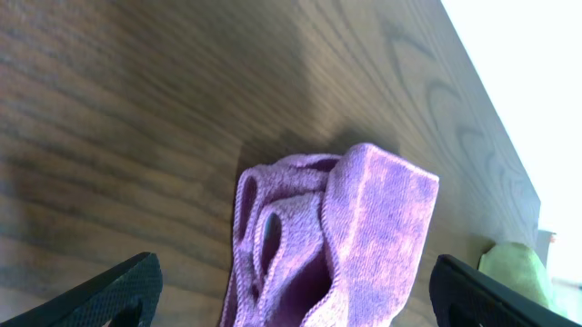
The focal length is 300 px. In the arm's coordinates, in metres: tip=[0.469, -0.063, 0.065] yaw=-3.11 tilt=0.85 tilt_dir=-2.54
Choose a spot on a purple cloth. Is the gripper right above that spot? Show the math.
Purple cloth: at (334, 210)
Where the gripper would land: (190, 226)
Offset right in the picture ≈ 0.066 m
Offset up in the picture ≈ 0.005 m
Picture right, in the arm's axes = (cos(yaw), sin(yaw)) = (cos(-3.11), sin(-3.11)) = (-1.000, -0.032)
Picture up, in the arm's axes = (-sin(yaw), cos(yaw)) = (0.032, -1.000)
Move = offset right × picture right + offset up × picture up = 0.066 × (-1.000, -0.032) + 0.005 × (0.032, -1.000) = (-0.066, -0.007) m
Goal = tip + move = (0.469, -0.063) + (-0.066, -0.007) = (0.403, -0.070) m
Length of the move = √((-0.066)² + (-0.007)²) = 0.066 m
Lined up (within 0.02 m)? 0.066 ≥ 0.02, so no
